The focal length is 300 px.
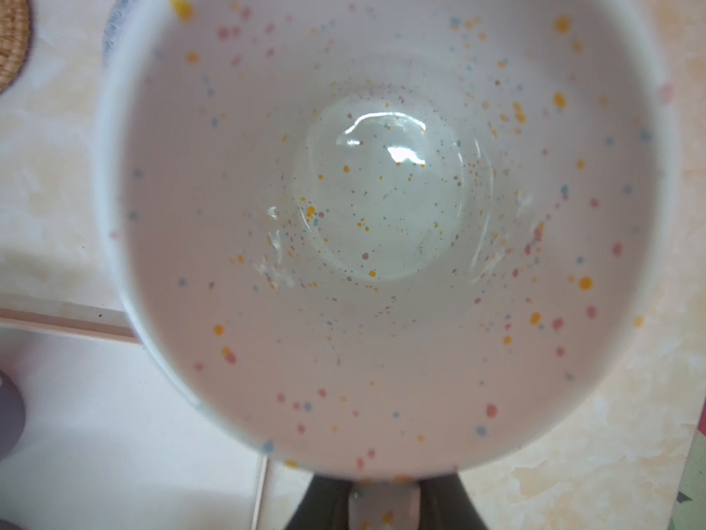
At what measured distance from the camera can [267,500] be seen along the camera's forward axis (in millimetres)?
234

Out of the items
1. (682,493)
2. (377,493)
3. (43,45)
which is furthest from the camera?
(682,493)

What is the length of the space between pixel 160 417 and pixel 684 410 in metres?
0.41

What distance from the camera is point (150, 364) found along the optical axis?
0.22 meters

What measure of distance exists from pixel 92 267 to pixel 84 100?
96 mm

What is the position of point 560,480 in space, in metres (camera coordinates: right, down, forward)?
(0.173, 0.168, 0.236)

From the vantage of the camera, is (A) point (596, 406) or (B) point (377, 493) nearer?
(B) point (377, 493)

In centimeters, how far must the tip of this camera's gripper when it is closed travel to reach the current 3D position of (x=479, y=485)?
20.6

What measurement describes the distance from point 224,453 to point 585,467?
0.941ft

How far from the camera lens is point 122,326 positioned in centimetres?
21.6

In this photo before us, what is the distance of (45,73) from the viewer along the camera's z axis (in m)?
0.19

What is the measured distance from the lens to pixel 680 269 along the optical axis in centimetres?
21.0

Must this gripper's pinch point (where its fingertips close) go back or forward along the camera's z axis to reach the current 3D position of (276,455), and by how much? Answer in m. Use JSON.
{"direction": "back", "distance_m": 0.038}

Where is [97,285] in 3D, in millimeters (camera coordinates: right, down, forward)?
(-164, 12, 212)

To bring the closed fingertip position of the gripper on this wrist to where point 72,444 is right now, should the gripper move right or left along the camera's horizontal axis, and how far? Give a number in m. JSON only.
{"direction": "left", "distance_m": 0.196}

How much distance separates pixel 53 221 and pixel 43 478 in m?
0.16

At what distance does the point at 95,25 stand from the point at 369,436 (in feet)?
0.86

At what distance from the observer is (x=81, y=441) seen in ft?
0.74

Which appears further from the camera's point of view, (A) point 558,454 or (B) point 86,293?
(A) point 558,454

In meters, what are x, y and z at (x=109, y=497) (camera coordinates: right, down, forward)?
(-0.167, 0.150, 0.231)

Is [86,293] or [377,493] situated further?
[86,293]

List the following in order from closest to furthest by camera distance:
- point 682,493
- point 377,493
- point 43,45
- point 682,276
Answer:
point 377,493 → point 43,45 → point 682,276 → point 682,493

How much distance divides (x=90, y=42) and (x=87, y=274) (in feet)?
0.43

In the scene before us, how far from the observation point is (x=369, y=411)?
7.1 cm

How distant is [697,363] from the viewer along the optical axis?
22.2cm

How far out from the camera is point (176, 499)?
0.23 metres

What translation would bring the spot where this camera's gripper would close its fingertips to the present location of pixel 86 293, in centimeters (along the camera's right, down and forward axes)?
(-18.0, -3.0, 11.7)
